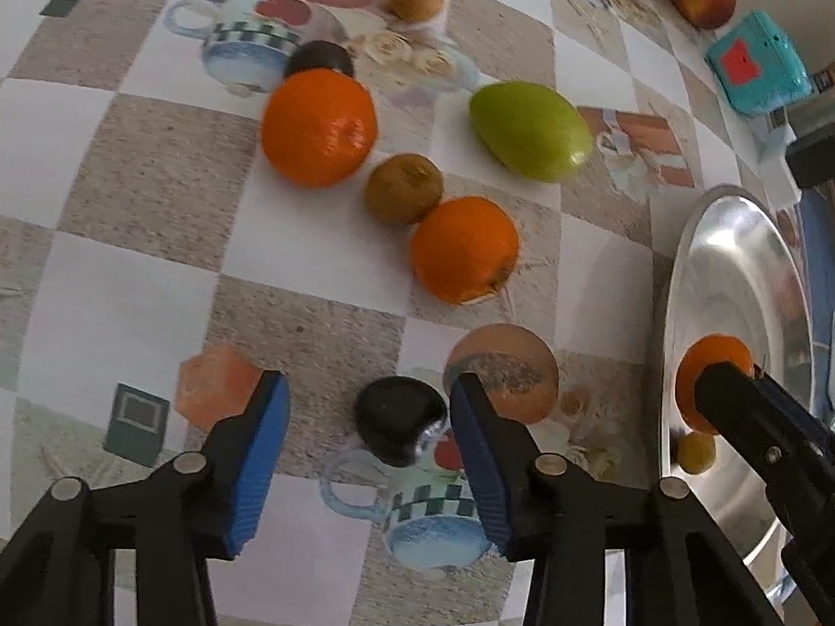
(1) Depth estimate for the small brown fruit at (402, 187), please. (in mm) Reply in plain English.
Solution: The small brown fruit at (402, 187) sits 139 millimeters from the camera.
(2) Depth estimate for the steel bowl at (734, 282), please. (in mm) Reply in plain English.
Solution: The steel bowl at (734, 282) sits 211 millimeters from the camera.
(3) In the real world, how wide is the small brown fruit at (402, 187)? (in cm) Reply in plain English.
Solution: The small brown fruit at (402, 187) has a width of 2.7 centimeters.
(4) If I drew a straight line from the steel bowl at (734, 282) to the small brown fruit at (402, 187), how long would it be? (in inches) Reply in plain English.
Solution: In the real scene, the steel bowl at (734, 282) and the small brown fruit at (402, 187) are separated by 9.8 inches, point to point.
